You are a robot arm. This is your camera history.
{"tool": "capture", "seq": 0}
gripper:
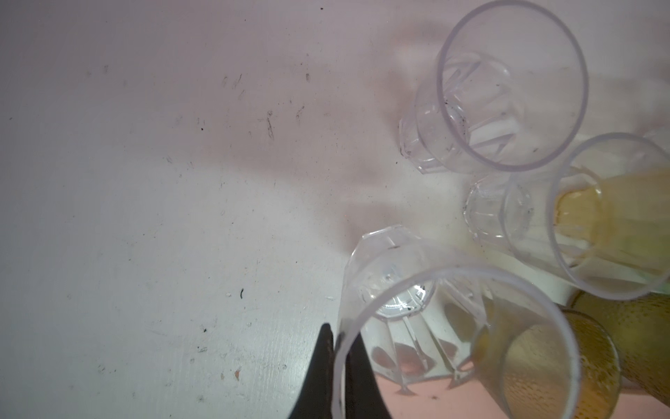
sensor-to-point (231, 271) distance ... 19.7 centimeters
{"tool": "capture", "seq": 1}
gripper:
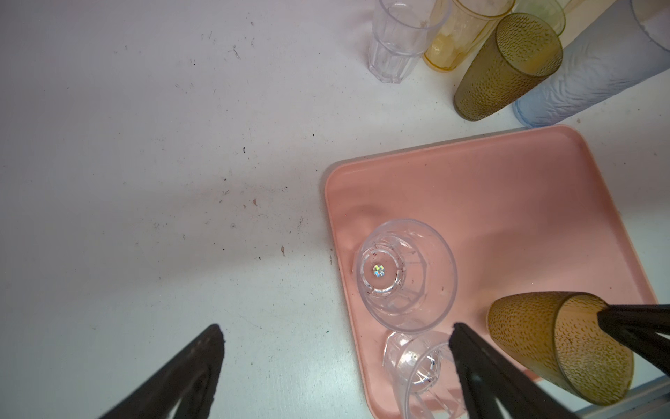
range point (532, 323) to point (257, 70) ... 39.9 centimeters
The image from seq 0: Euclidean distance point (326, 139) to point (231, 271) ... 13.3 centimeters
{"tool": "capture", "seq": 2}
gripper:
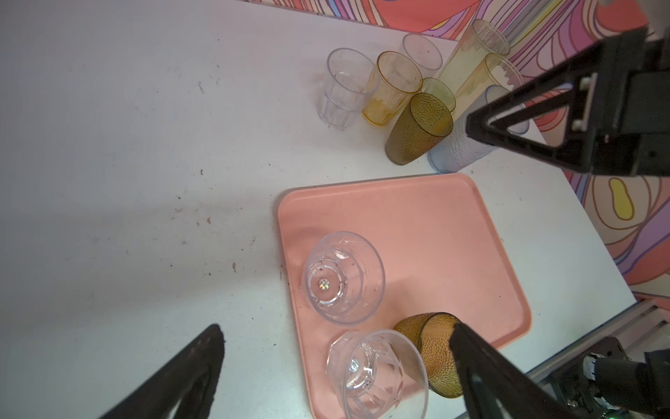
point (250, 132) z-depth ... 35.4 centimeters
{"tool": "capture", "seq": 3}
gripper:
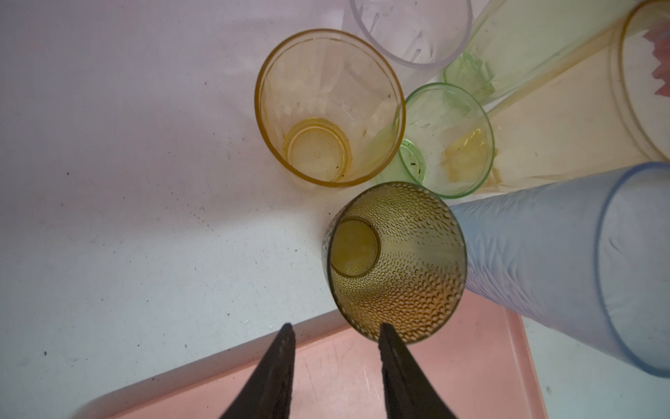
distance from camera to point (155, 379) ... 17.4 centimeters
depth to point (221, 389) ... 18.0 centimeters
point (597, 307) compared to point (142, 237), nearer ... point (597, 307)
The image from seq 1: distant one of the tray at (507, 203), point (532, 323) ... the tray at (507, 203)
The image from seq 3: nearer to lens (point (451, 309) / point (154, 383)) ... point (451, 309)
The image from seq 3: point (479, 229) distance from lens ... 15.4 centimeters
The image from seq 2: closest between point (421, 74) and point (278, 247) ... point (278, 247)
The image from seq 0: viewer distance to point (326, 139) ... 20.4 centimeters
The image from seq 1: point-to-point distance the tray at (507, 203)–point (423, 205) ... 11.5 centimeters
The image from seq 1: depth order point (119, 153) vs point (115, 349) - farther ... point (119, 153)
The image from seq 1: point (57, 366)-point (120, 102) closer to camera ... point (57, 366)
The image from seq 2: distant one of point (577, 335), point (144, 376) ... point (577, 335)
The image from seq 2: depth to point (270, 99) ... 38.8 centimeters
